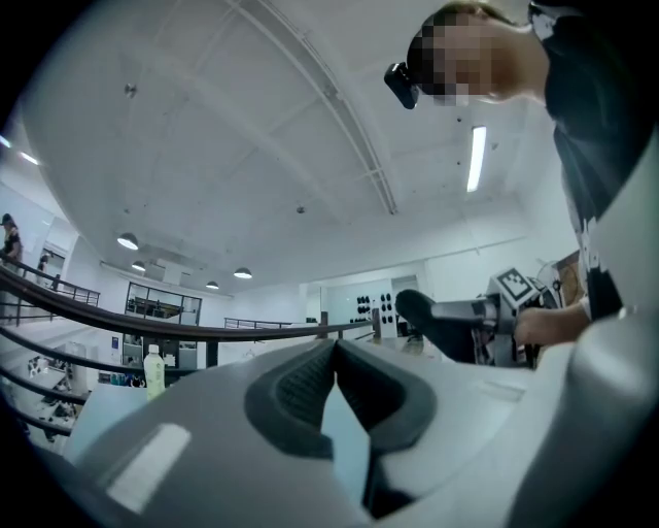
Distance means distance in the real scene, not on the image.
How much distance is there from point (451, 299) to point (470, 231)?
1.556 m

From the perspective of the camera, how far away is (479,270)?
2.556m

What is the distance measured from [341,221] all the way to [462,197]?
3143mm

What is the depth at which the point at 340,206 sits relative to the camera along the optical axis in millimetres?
3793

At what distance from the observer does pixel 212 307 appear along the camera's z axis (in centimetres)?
634.7

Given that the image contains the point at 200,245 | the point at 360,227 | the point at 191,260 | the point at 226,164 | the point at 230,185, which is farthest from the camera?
the point at 191,260

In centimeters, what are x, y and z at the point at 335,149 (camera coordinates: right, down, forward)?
(0.7, -199.3, 235.7)

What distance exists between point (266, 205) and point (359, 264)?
9.197 feet

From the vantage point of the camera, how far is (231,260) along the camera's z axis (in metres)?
5.992

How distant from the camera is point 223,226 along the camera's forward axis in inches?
162.70

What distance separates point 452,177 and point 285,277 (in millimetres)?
5284

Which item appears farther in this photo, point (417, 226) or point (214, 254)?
point (214, 254)

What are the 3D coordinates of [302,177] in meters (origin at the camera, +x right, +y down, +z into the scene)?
(-0.634, -1.667, 2.779)

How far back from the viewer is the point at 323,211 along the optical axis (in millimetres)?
3963

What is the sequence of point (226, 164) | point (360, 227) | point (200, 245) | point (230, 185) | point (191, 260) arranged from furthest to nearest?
point (191, 260), point (200, 245), point (360, 227), point (230, 185), point (226, 164)

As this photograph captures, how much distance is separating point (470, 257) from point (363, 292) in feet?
12.080

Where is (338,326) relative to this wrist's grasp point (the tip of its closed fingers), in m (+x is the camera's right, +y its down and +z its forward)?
(0.035, 0.709, 1.690)

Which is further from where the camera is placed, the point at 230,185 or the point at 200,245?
the point at 200,245

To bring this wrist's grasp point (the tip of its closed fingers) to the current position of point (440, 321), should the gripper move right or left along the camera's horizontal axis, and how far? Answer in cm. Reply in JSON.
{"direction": "right", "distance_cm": 14.3}

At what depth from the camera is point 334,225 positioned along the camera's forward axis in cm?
450.7

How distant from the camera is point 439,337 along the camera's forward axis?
0.203m

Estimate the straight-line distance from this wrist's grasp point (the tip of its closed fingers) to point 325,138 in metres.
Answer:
2.951

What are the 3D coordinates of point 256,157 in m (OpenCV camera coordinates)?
(-1.425, -1.944, 2.354)

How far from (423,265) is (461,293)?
89.43 inches

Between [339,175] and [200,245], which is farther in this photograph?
[200,245]

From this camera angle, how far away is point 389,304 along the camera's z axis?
5.162m

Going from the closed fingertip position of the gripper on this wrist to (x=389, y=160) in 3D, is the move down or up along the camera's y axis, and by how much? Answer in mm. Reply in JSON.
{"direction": "up", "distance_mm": 1847}
